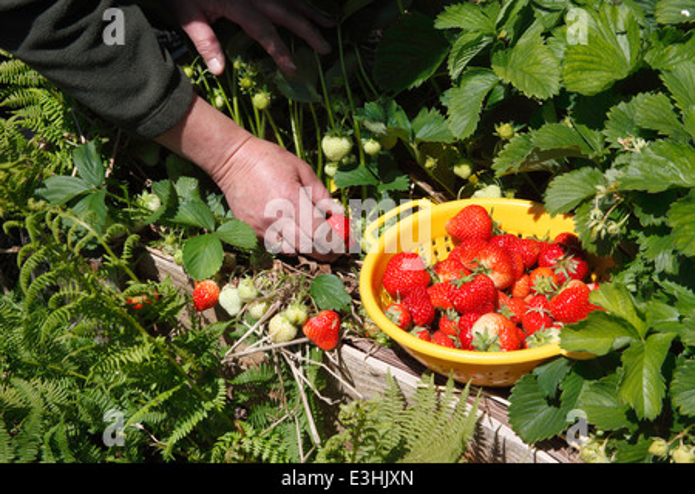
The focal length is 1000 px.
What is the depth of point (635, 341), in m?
0.812
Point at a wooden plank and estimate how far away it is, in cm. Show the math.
Position in the image: (406, 375)
Edge pixels: (141, 261), (576, 462)
Apparent span = √((576 − 141)² + (462 − 261)²) = 479 px
Real span ≈ 47.2 cm
Depth = focal length × real span ÷ apparent span = 1000 × 47.2 ÷ 479 = 98.5 cm
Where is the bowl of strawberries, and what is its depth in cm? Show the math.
Position in the image: (478, 284)
Edge pixels: (360, 281), (595, 287)
Apparent span = √((595 − 360)² + (287 − 281)²) = 235 px
Real span ≈ 22.7 cm
Depth = focal length × real span ÷ apparent span = 1000 × 22.7 ÷ 235 = 96.6 cm
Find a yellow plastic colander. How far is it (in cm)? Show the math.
Position in the image: (434, 250)
Edge pixels: (397, 207), (524, 371)
Apparent span = √((524 − 397)² + (371 − 207)²) = 207 px
Real span ≈ 20.6 cm
Depth = focal length × real span ÷ apparent span = 1000 × 20.6 ÷ 207 = 99.5 cm
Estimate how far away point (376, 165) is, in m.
1.072
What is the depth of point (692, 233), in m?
0.781
